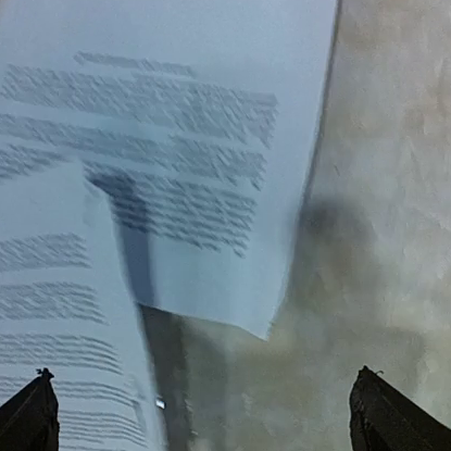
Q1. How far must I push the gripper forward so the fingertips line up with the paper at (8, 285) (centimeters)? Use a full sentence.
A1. Measured along the approach axis, the fingertips are short of the paper at (8, 285) by 9.5 cm.

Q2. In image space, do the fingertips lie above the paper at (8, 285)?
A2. No.

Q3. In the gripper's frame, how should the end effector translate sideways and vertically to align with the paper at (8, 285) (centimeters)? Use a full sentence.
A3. The alignment correction needed for the paper at (8, 285) in the tool frame is 11.2 cm left and 3.5 cm down.

